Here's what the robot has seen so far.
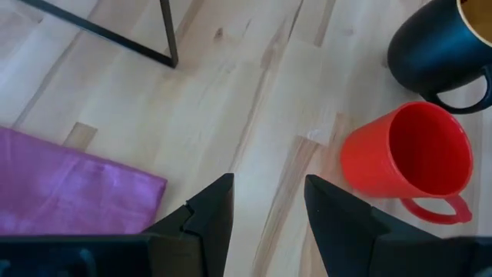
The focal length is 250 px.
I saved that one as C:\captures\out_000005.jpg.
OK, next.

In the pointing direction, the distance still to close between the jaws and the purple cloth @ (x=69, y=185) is eleven centimetres.
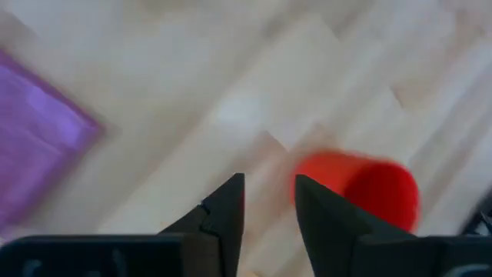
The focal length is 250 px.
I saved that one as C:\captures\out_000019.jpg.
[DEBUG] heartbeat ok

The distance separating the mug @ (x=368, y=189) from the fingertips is nineteen centimetres.
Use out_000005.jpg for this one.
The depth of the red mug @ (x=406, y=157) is twenty-eight centimetres.
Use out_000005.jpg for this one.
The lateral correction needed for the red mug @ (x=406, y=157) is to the right.
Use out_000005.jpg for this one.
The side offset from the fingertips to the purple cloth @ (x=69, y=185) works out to eighteen centimetres left.
